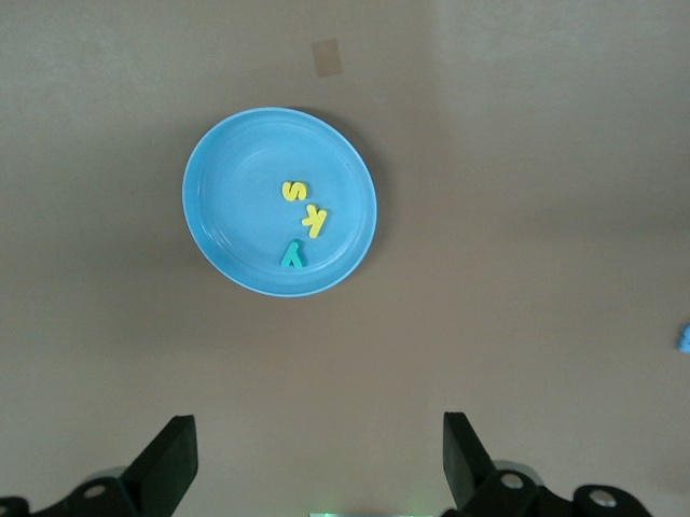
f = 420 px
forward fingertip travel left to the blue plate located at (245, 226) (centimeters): 29.5
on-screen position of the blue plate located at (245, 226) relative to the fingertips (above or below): above
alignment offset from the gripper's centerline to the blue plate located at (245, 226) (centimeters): 10.2 left, then 7.6 up
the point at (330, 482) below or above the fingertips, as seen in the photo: below
